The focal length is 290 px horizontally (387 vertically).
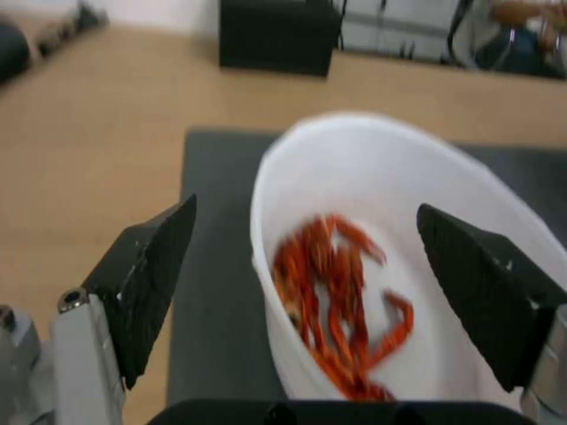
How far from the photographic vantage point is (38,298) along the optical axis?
0.765 feet

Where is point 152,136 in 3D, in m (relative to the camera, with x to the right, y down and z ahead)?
(-0.174, -0.076, 0.376)

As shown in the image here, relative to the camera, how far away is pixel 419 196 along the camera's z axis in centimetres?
27.8

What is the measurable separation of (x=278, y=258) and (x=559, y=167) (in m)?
0.570

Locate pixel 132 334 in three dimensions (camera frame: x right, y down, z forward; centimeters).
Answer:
(-4.3, 2.6, 8.1)

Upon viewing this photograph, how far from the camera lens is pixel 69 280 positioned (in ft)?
0.809

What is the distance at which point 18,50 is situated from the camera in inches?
15.83

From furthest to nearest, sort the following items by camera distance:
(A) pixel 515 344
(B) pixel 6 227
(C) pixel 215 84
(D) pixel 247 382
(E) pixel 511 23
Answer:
(E) pixel 511 23, (C) pixel 215 84, (B) pixel 6 227, (D) pixel 247 382, (A) pixel 515 344

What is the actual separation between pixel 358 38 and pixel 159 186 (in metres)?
3.091

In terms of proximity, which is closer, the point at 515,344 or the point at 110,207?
the point at 515,344

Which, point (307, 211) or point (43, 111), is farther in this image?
point (43, 111)

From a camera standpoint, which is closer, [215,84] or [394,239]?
[394,239]

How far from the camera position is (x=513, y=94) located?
706mm

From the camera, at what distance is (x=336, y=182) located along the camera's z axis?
0.913ft

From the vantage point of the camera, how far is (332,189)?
279 mm

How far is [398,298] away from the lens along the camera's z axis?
25.5 centimetres

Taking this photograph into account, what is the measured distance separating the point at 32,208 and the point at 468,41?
2390 millimetres

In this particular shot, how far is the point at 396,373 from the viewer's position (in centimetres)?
23.4

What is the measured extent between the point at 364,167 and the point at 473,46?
216.7 centimetres

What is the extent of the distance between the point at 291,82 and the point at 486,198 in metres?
0.366

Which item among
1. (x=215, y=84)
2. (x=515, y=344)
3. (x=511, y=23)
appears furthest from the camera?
(x=511, y=23)

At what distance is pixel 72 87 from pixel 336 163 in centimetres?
39.4

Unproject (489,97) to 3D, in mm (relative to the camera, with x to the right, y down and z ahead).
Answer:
(484, -204, 666)
